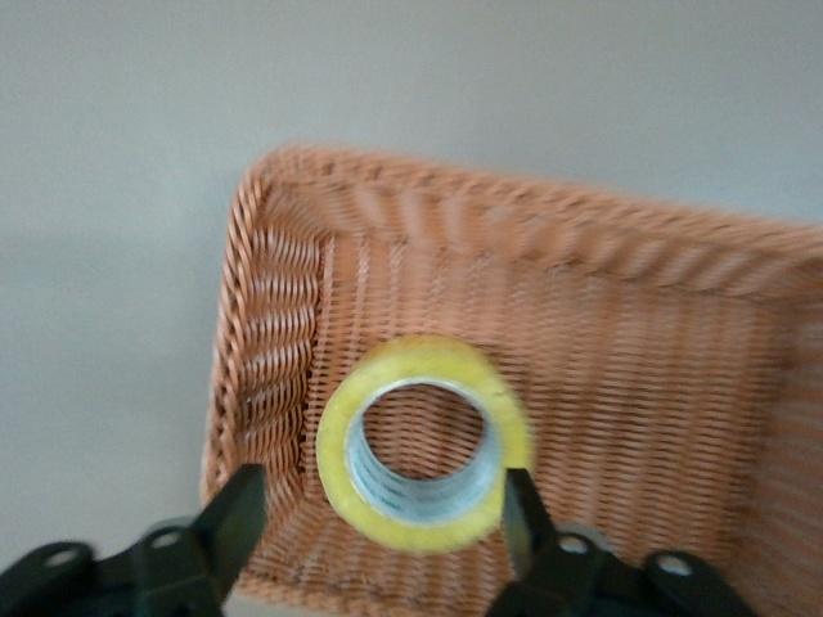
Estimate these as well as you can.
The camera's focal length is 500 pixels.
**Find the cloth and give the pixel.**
Cloth not found.

**Where in the image can you see the tape?**
(425, 444)

